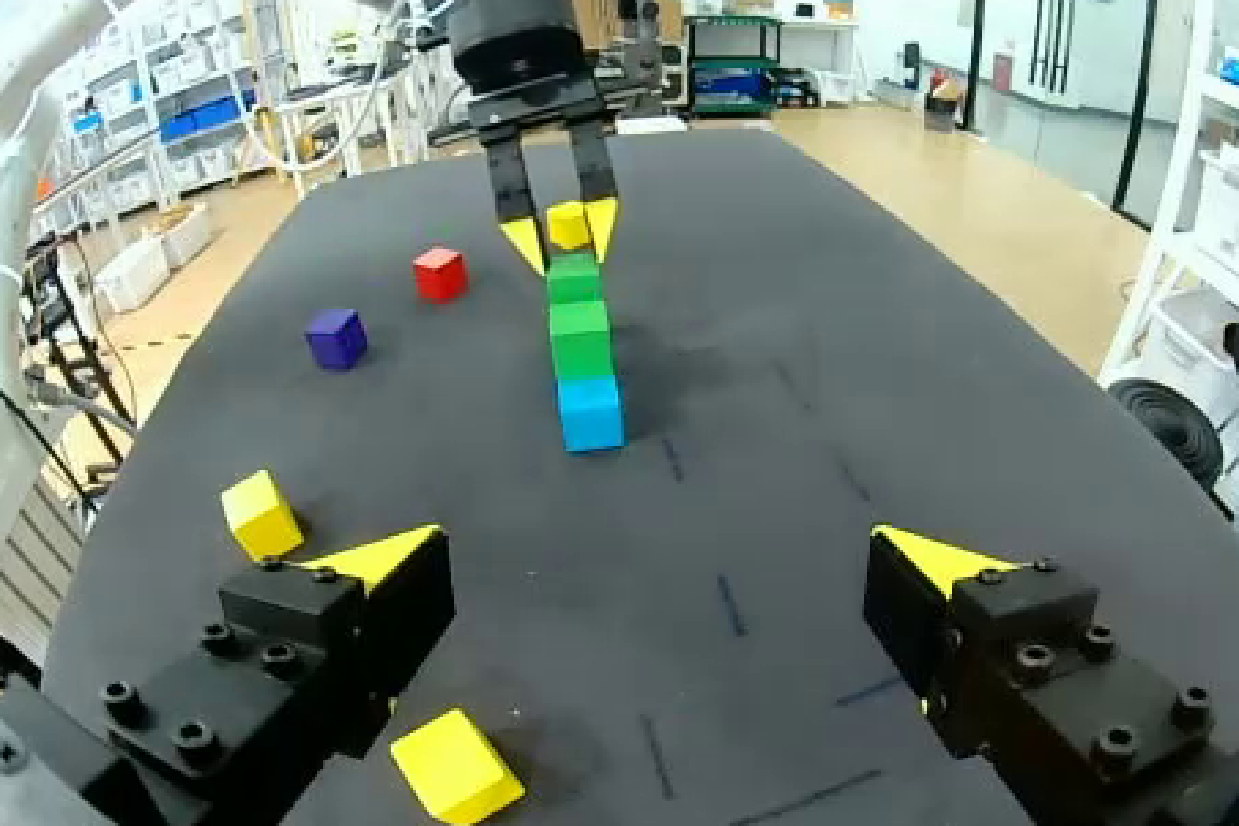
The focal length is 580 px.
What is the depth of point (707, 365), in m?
0.36
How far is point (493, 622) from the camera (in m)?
0.21
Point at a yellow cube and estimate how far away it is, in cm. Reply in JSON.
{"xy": [447, 761], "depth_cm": 13.3}
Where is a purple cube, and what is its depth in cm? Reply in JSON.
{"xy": [337, 332], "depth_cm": 33.7}
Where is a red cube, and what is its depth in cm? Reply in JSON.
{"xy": [438, 272], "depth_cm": 41.0}
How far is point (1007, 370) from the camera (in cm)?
34.6
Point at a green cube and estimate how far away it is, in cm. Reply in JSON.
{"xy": [581, 326], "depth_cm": 28.6}
